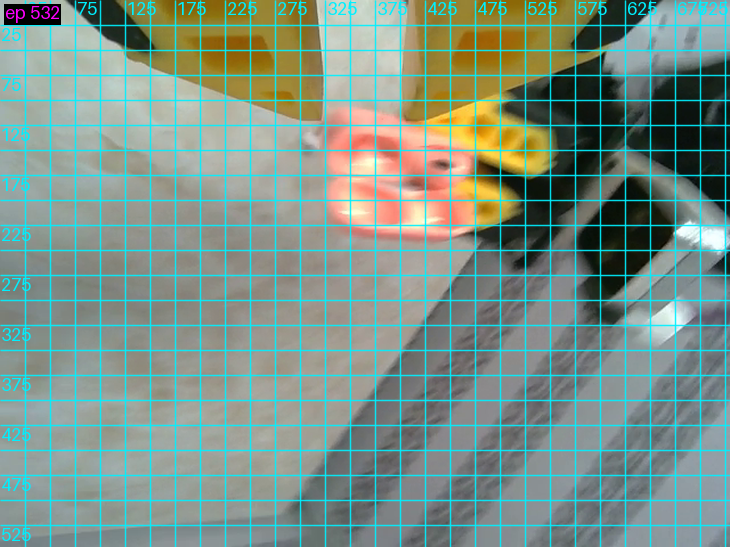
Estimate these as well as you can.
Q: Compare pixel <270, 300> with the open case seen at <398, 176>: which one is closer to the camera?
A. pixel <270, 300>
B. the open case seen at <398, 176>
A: B
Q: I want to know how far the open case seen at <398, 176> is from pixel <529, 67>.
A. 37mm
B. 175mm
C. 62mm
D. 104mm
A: D
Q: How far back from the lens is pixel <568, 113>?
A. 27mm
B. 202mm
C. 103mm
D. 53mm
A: B
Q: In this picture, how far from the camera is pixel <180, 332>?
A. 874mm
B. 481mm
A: B
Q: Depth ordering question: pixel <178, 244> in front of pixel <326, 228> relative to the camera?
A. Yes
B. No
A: A
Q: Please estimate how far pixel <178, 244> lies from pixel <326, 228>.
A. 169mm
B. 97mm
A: A
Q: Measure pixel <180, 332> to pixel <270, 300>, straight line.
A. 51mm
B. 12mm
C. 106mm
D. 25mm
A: C
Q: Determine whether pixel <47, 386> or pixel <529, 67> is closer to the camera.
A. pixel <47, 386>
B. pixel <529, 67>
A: B
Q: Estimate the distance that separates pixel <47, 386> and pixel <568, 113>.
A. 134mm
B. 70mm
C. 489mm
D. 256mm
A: C
